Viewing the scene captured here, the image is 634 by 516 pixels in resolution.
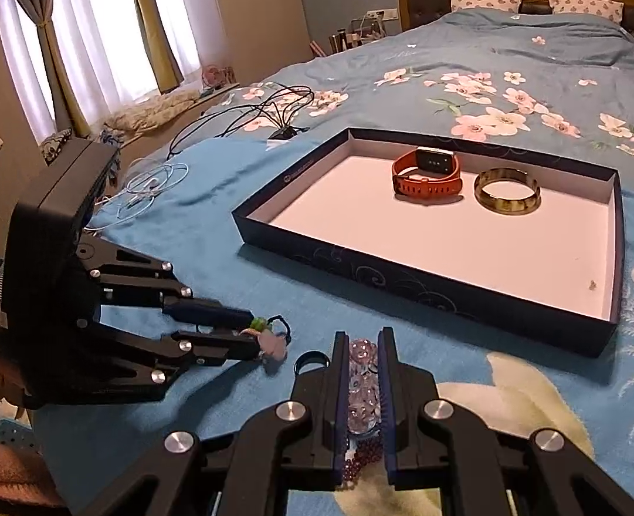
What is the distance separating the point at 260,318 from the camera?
23.5 cm

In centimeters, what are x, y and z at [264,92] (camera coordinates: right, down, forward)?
(-19.1, -56.4, 114.1)

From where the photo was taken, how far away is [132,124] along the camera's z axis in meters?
1.933

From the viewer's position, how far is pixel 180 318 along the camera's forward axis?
0.216 meters

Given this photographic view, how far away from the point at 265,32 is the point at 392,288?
2818 mm

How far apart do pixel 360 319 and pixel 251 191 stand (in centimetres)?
22.7

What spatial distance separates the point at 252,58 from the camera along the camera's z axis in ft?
7.909

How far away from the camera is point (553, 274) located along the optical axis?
209 millimetres

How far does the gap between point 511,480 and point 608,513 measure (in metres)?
0.025

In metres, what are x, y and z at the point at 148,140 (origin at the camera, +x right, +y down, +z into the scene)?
(-1.079, -0.728, 2.014)

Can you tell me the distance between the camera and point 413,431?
0.074 meters

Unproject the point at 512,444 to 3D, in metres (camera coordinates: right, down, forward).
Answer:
(0.044, 0.043, 0.066)

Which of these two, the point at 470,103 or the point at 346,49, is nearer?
the point at 470,103

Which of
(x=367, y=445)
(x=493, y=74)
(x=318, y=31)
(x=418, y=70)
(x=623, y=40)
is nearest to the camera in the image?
(x=367, y=445)

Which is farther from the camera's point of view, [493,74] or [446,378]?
[493,74]

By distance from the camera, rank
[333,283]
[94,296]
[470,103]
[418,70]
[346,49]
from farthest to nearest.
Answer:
[346,49], [418,70], [470,103], [333,283], [94,296]

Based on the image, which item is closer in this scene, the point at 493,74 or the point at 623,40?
the point at 493,74

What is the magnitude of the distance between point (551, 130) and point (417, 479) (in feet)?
2.105

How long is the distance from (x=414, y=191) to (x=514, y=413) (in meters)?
0.210

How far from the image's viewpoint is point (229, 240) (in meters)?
0.335

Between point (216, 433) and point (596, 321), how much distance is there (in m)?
0.218

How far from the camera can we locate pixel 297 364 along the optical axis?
0.211 m

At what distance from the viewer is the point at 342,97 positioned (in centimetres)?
96.9
